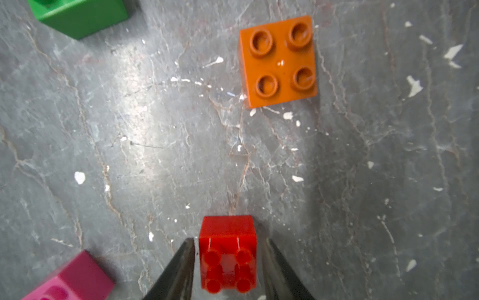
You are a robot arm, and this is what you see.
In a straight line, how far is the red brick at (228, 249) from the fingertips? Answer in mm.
6 mm.
